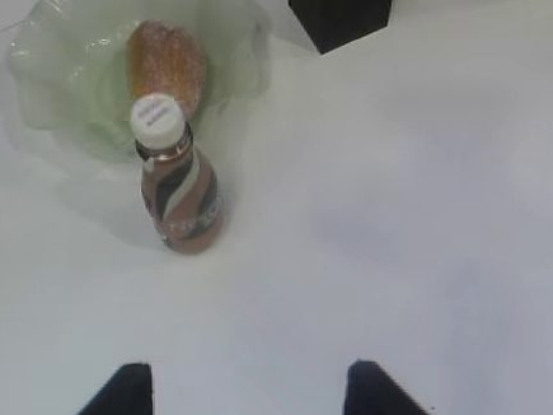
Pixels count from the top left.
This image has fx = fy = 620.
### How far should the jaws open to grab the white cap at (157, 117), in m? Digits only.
0.034

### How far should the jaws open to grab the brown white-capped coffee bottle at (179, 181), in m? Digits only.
0.050

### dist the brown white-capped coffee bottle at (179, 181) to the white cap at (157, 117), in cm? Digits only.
4.9

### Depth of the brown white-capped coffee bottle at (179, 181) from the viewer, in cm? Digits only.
42.5

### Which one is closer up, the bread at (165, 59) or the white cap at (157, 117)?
white cap

